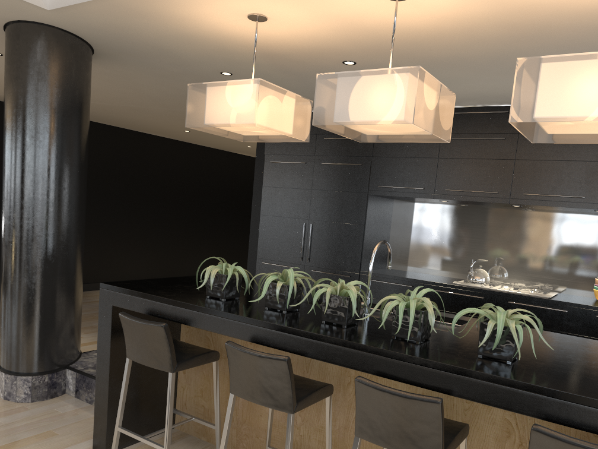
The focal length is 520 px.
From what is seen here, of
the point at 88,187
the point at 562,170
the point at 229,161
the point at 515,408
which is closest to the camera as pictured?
the point at 515,408

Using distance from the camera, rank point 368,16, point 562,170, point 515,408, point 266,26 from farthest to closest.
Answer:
1. point 562,170
2. point 266,26
3. point 368,16
4. point 515,408

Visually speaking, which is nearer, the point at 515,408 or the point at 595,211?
the point at 515,408

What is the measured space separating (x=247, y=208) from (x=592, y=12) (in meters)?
9.55

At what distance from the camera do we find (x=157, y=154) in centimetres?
965

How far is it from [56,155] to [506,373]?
3394 mm

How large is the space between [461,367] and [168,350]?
1.54m

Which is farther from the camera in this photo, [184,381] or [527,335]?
[184,381]

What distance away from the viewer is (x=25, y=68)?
3780mm

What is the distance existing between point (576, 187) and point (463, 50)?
1.85 m

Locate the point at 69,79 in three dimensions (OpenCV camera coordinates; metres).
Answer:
(-1.68, -1.05, 3.96)

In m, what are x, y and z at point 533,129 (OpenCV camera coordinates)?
(1.14, -0.46, 2.61)

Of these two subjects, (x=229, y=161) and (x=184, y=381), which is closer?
(x=184, y=381)

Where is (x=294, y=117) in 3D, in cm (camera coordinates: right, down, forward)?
(-3, -63, 322)

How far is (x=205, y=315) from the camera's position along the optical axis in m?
2.69

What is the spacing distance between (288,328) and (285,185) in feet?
12.9

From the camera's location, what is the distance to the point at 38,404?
3.82 m

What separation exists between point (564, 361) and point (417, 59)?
238cm

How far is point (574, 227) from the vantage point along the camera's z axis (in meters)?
5.16

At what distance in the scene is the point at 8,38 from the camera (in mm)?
3855

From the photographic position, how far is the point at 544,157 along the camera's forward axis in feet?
15.4

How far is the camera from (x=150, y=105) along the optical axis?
6627 mm

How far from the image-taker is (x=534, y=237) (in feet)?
17.6
